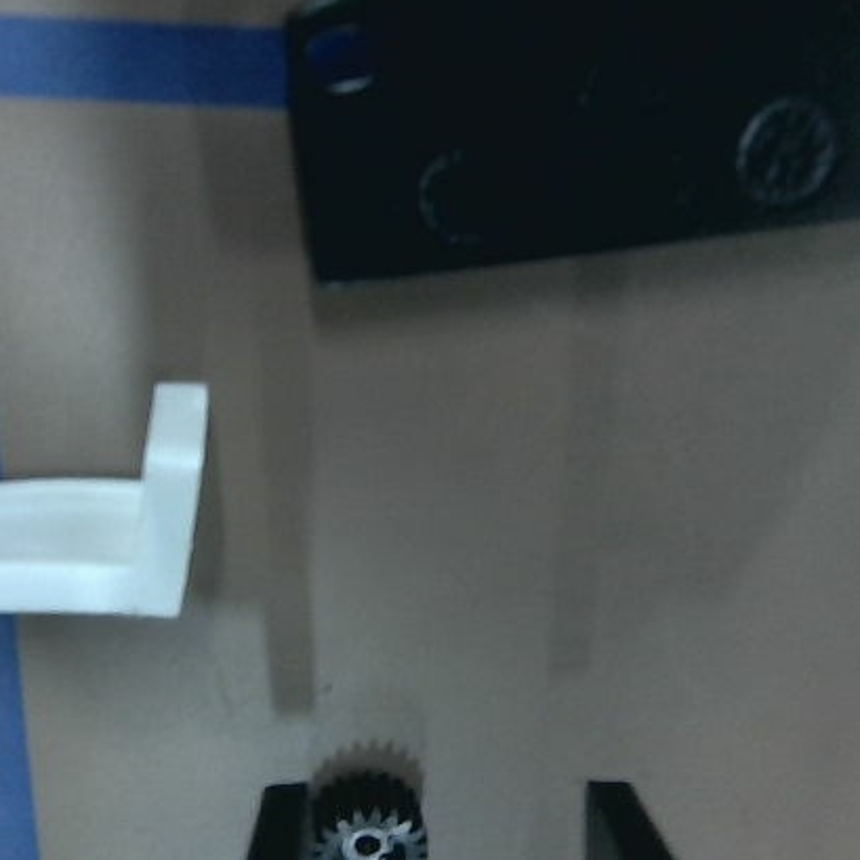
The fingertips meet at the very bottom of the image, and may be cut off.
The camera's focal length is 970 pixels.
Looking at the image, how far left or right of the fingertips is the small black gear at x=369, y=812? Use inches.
0.5 in left

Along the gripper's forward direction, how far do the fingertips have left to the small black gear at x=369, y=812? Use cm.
1.3 cm

